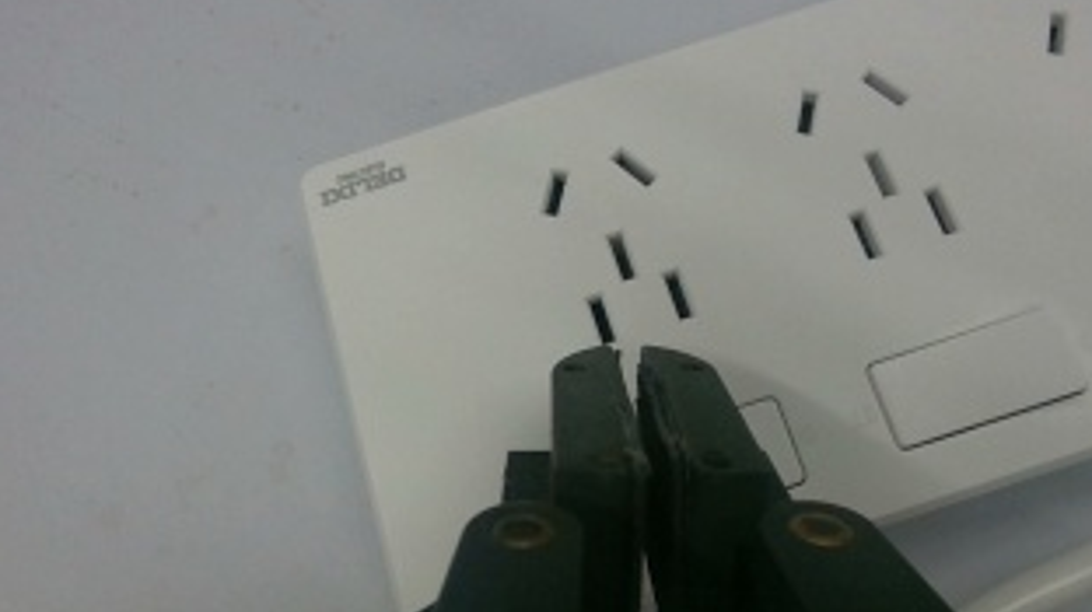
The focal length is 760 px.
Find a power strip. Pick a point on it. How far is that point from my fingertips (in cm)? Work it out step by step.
Where the fingertips would meet: pixel (621, 424), depth ≈ 11.2 cm
Power strip: pixel (932, 201), depth ≈ 12.3 cm
Ahead = object depth − fingertip depth = 12.3 − 11.2 = 1.1 cm
Right of the fingertips ≈ 5.2 cm
Down from the fingertips ≈ -3.6 cm
Distance = √(ahead² + right² + down²) = √(1.1² + 5.2² + (-3.6)²) = 6.4 cm
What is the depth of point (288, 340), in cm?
15.2
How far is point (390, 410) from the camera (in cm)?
12.1
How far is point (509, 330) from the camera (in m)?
0.122
